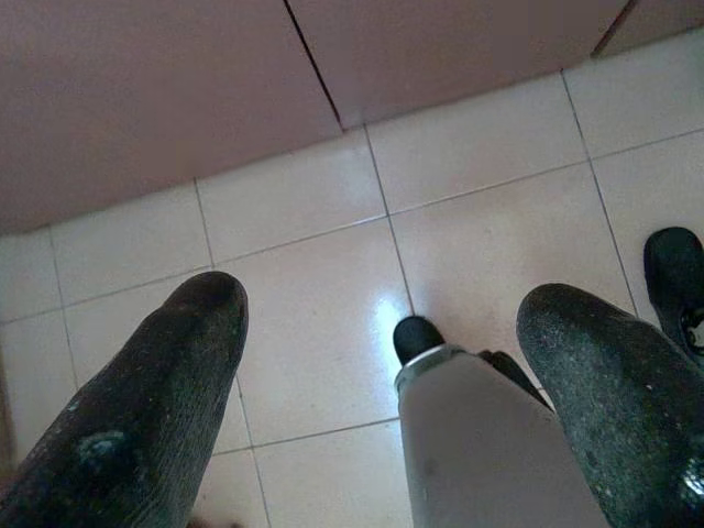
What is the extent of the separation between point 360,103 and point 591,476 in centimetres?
58.4

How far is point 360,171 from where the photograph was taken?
656 millimetres

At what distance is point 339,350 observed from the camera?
0.669 metres

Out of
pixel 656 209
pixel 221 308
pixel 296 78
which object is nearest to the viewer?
pixel 221 308

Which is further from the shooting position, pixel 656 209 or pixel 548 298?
pixel 656 209

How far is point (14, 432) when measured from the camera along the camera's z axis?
752 millimetres

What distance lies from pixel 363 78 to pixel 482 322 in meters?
0.379

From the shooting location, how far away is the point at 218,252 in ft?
2.309

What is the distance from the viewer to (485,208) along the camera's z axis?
0.650 m

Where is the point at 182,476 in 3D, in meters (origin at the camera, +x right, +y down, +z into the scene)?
(-0.027, 0.033, 0.068)

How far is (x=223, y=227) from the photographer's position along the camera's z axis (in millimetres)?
705

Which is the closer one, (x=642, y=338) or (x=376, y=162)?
(x=642, y=338)

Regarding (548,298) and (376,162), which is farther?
(376,162)

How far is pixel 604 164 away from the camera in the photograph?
0.620 meters

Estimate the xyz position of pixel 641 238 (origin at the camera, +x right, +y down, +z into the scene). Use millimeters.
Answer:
(401, -35, 610)

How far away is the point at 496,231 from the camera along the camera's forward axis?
2.121ft

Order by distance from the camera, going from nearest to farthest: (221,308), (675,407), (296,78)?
(675,407) < (221,308) < (296,78)

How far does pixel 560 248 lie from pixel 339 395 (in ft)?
1.274

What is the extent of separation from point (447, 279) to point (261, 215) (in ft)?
0.993

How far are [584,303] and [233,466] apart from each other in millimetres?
724

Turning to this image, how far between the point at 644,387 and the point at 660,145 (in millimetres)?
691

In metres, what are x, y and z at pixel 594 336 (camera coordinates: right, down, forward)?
(0.042, 0.013, 0.077)

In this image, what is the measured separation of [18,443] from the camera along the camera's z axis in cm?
75.0
